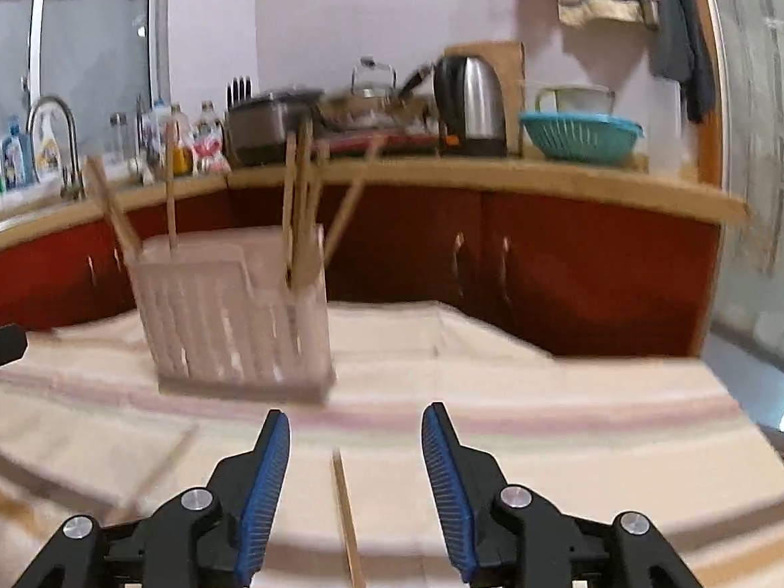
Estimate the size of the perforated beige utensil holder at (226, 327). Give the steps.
Actual size ≈ 15.9 cm
Edge pixels: (222, 230), (238, 395)
Size in the image = √((238 − 222)² + (395 − 230)²) = 166 px
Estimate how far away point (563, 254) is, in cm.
55.7
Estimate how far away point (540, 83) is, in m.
0.927
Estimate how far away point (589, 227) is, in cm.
51.5
